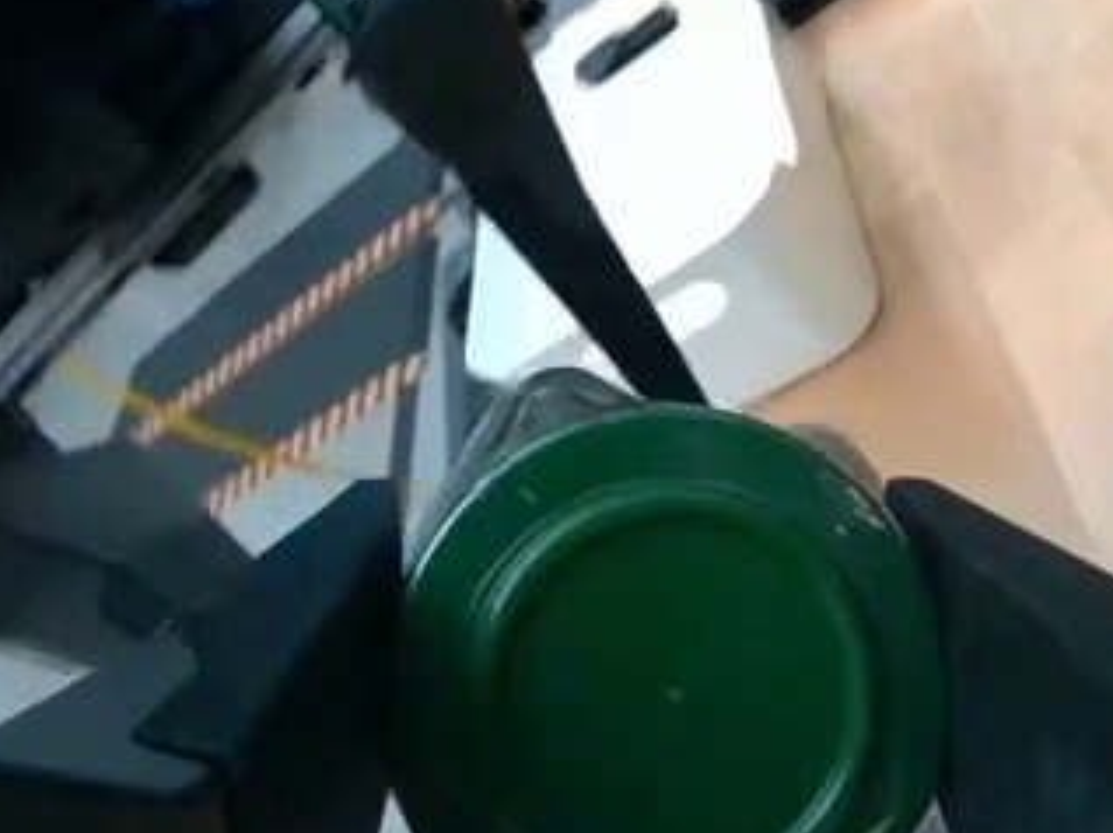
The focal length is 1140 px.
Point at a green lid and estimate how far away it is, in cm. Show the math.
Position in the image: (666, 645)
Endpoints: (399, 683), (938, 675)
Span in pixels = √((938 − 399)² + (683 − 675)²) = 539 px
Actual span ≈ 4.2 cm
Depth = focal length × actual span / span in pixels = 1140 × 4.2 / 539 = 8.9 cm
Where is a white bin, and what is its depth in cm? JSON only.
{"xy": [705, 152], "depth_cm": 44.4}
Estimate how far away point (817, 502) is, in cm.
8.8
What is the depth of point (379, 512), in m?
0.09
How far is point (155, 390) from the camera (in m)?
3.45
